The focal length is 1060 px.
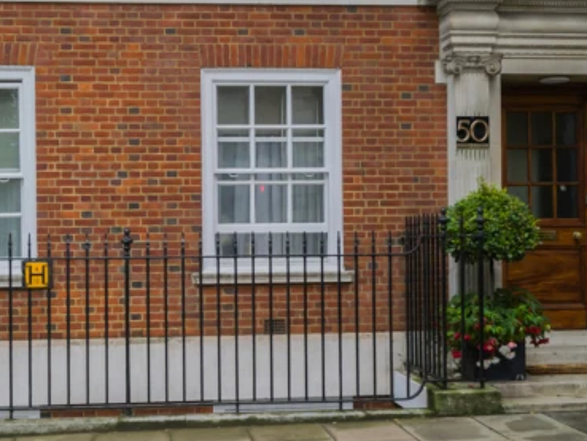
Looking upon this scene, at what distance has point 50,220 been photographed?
9.62 metres

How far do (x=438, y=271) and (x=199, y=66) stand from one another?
288cm

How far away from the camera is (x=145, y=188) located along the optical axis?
31.9 feet

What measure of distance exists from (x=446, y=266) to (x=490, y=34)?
2368mm

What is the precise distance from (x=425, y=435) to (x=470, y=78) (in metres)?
3.55

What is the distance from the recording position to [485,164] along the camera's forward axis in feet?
32.8

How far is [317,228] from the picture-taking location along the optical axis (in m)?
10.0

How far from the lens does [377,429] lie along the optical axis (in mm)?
8246

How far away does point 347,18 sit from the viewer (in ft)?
32.7

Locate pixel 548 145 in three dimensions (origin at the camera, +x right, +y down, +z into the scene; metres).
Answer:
(2.56, -0.75, 10.69)

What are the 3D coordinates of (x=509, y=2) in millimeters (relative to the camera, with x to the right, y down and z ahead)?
(2012, -2028, 9865)

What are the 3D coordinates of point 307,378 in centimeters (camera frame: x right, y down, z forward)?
(13, 140, 950)

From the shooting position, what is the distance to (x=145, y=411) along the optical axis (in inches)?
352

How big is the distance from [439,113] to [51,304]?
401 centimetres

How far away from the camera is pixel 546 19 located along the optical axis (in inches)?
392

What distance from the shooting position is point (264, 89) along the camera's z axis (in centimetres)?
1002

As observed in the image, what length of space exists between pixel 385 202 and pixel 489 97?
138 cm

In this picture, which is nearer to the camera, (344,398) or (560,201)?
(344,398)

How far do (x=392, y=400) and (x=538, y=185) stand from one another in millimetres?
2760
